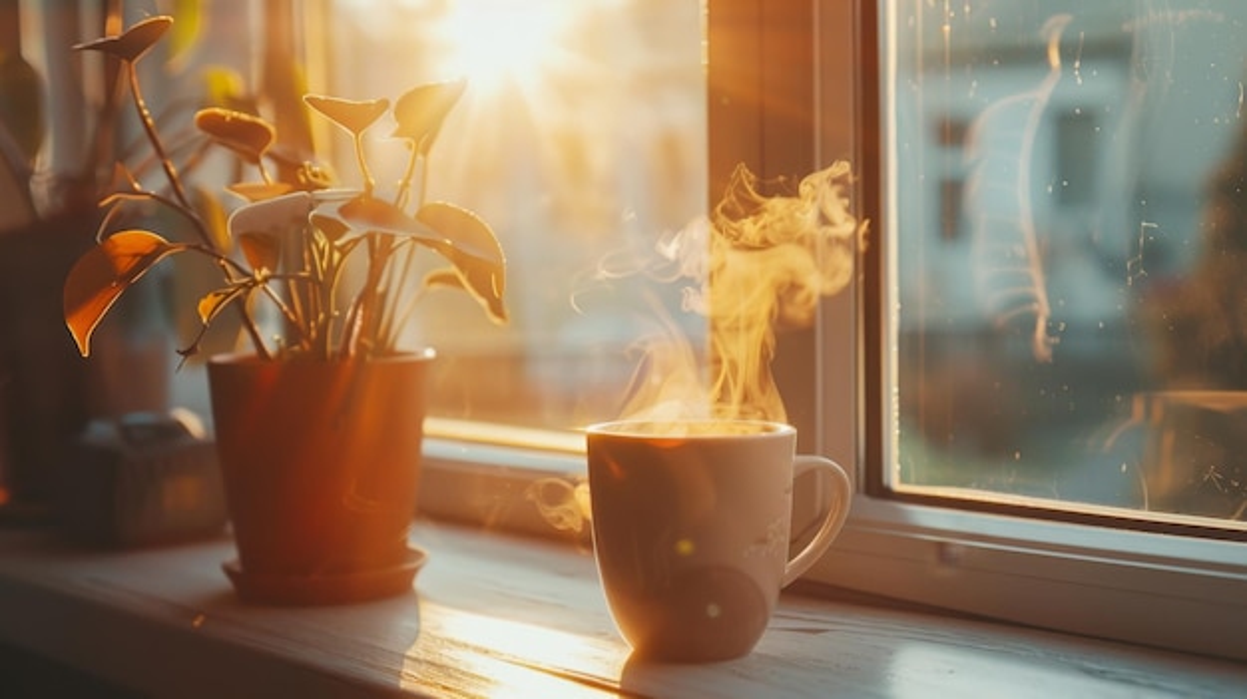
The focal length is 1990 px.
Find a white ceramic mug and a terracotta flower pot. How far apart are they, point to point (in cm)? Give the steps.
White ceramic mug: at (700, 530), depth ≈ 84.1 cm
Terracotta flower pot: at (319, 474), depth ≈ 100.3 cm
Offset in the image plane ≈ 18.6 cm
Depth offset = 100.3 − 84.1 = 16.2 cm
Total distance = √(offset in the image plane² + depth offset²) = √(18.6² + 16.2²) = 24.7 cm
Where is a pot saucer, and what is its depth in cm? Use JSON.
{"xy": [325, 584], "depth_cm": 100.3}
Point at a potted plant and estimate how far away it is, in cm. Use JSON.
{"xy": [307, 331], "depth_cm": 102.0}
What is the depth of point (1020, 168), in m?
0.954
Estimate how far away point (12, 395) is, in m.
1.240
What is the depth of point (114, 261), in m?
0.945
